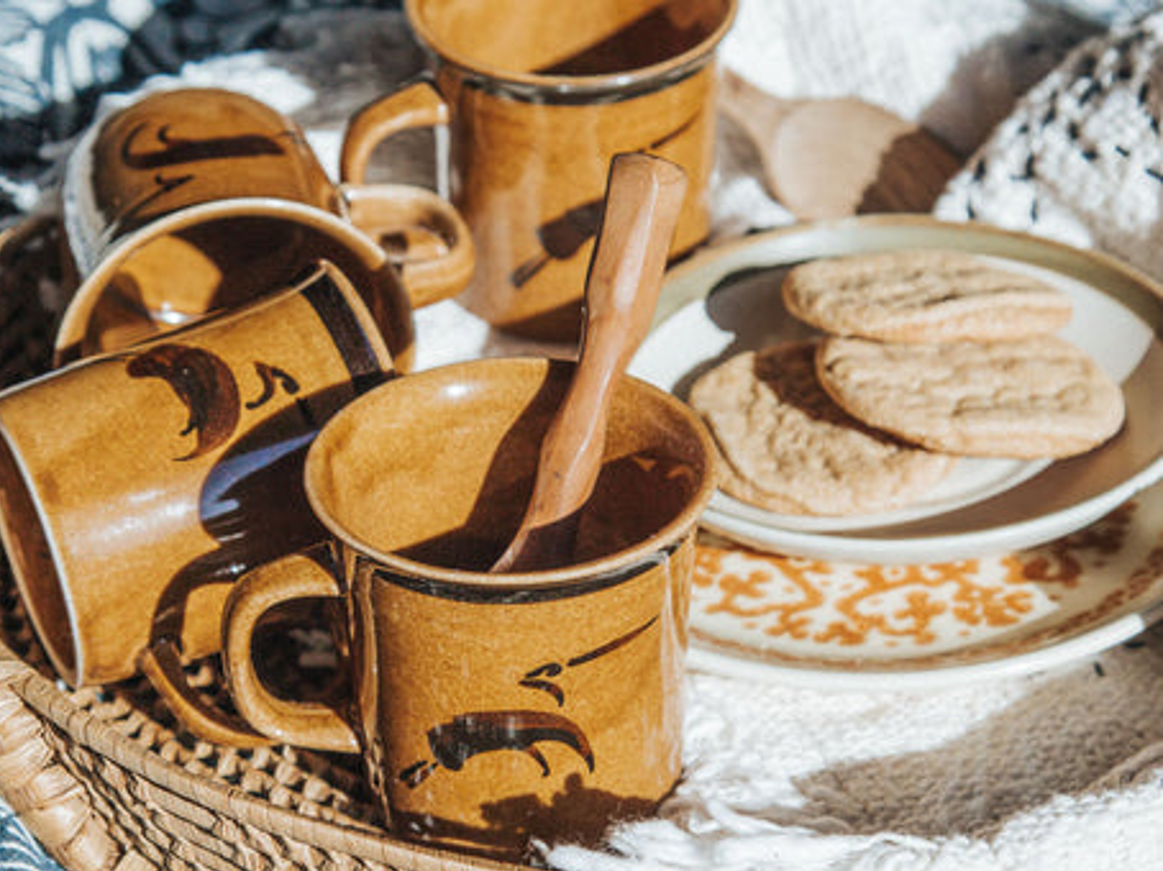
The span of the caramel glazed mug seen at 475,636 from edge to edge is 3.7 in.
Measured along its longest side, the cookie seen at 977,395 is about 3.0 in.
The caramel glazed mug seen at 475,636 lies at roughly 15.7 in from the camera.
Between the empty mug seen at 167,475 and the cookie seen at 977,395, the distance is 7.9 in.
